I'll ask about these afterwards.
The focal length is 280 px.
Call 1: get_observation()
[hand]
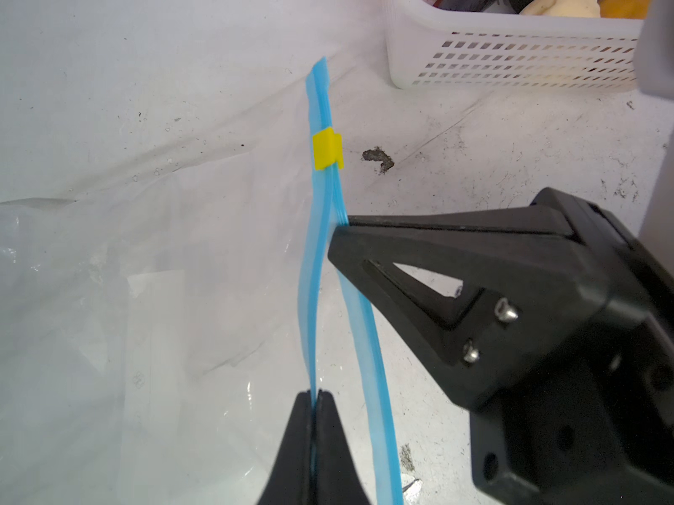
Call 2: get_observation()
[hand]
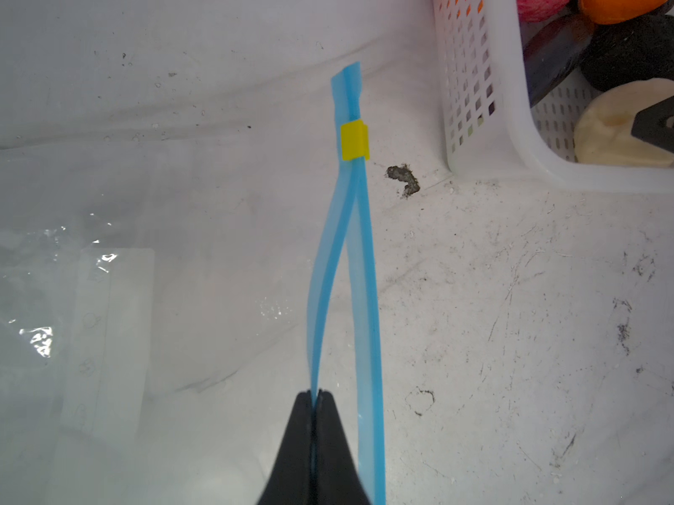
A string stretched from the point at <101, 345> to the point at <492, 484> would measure 31.2 cm.
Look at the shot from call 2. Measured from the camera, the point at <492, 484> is 24.2 cm away.
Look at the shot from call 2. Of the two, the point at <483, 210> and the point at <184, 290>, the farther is the point at <483, 210>.
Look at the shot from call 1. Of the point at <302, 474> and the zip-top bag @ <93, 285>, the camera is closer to the point at <302, 474>.
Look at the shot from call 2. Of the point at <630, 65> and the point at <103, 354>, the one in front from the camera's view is the point at <103, 354>.
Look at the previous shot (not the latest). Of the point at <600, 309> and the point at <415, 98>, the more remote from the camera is the point at <415, 98>.
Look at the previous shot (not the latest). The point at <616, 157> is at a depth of 32.3 cm.
